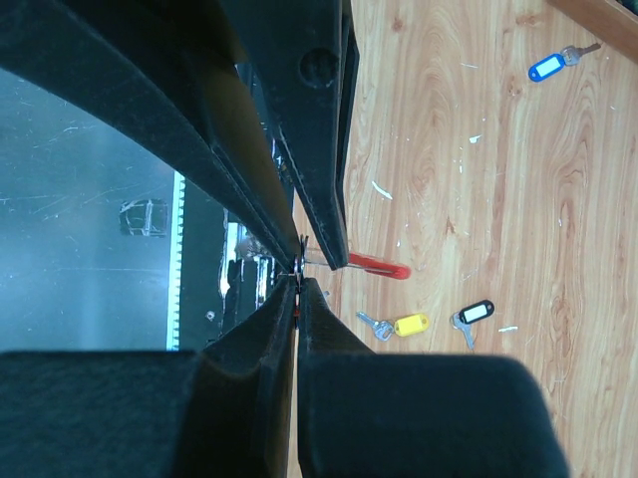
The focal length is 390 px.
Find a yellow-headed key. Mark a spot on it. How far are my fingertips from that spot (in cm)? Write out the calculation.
Where the fingertips would meet: at (299, 287), depth ~ 14.9 cm
Yellow-headed key: at (413, 324), depth ~ 49.4 cm
Forward = object depth - fingertip depth = 49.4 - 14.9 = 34.5 cm
Right of the fingertips ~ 13.0 cm
Down from the fingertips ~ 9.2 cm
Straight-line distance = sqrt(forward**2 + right**2 + down**2) = sqrt(34.5**2 + 13.0**2 + 9.2**2) = 38.0 cm
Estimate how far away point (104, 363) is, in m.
0.033
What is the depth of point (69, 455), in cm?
2.8
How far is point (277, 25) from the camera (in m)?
0.067
